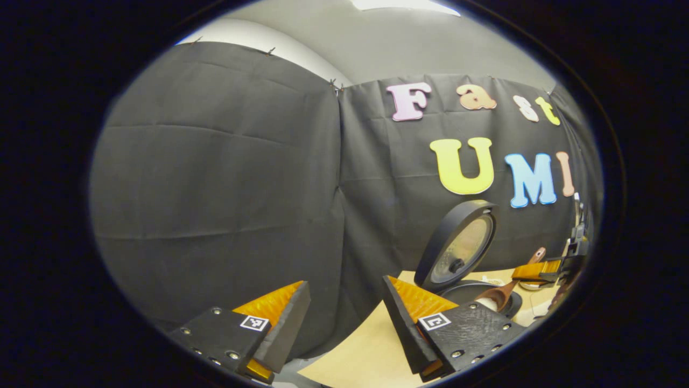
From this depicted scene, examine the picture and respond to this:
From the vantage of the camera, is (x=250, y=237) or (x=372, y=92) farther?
(x=372, y=92)

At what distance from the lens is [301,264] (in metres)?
0.755

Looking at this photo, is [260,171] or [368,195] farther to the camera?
[368,195]

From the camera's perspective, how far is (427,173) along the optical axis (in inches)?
33.65

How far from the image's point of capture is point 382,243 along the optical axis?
3.226 feet

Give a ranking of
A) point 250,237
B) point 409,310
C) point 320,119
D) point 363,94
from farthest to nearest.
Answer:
point 363,94, point 320,119, point 250,237, point 409,310

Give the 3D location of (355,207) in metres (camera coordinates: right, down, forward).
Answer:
(0.067, 0.077, 1.048)

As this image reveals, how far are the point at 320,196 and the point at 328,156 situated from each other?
0.293 metres

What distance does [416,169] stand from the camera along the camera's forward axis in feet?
2.913

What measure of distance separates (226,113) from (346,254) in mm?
1098

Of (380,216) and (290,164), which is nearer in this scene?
(290,164)

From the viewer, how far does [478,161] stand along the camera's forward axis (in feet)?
2.278

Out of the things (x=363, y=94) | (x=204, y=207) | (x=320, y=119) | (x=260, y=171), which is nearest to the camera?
(x=204, y=207)

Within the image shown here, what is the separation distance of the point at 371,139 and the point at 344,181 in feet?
1.178

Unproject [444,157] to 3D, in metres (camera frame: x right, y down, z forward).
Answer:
(0.546, -0.242, 0.807)

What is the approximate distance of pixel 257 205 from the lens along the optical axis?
0.627 meters

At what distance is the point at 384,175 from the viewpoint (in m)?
0.981

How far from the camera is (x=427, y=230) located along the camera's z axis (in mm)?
830

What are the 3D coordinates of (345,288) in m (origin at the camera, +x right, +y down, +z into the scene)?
(0.008, 0.745, 1.059)

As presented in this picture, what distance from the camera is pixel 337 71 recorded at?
92.60 inches

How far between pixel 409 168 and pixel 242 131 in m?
0.870

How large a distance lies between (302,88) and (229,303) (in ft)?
4.446

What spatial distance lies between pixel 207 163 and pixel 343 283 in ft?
3.709
